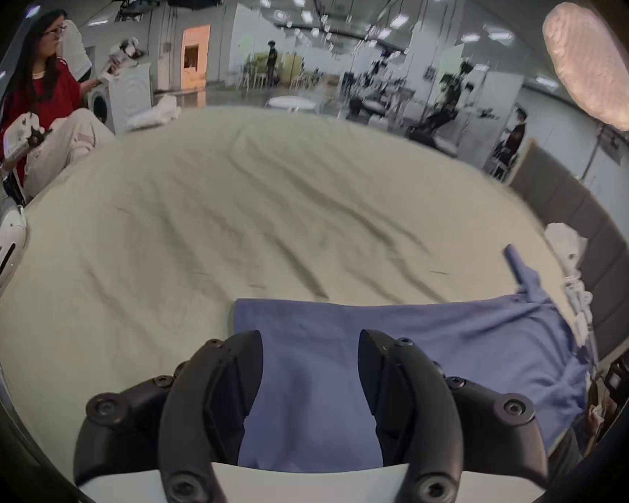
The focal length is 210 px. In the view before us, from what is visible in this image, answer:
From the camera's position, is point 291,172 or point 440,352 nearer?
point 440,352

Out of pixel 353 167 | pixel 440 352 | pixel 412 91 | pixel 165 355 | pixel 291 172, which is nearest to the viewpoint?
pixel 165 355

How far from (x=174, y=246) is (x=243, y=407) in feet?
0.669

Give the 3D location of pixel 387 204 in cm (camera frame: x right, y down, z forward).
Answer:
(12.9, -8.2, 34.4)

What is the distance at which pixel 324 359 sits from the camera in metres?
0.165

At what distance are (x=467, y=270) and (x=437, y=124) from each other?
8.787ft

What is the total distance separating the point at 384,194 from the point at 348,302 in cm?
24.9

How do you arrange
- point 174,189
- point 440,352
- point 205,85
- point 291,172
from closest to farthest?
point 440,352 → point 174,189 → point 291,172 → point 205,85

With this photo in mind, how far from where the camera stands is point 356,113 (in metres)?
3.215

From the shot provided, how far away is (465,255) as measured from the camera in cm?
29.6

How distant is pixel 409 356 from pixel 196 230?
25.3 centimetres

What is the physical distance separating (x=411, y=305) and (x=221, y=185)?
319 mm

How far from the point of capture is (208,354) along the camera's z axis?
72 mm

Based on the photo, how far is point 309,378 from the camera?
15.0 cm

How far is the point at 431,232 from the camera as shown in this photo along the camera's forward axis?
0.316m

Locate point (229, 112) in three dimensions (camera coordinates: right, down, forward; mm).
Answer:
(-331, -538, 634)

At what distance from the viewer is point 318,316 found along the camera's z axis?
7.35 inches

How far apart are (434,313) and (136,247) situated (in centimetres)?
36.8

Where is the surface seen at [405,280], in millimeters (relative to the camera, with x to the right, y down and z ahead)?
(112, 36, 237)

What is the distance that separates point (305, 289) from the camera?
206 millimetres

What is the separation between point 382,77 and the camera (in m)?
2.631

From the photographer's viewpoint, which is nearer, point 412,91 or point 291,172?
point 291,172

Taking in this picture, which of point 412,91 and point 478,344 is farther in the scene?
point 412,91
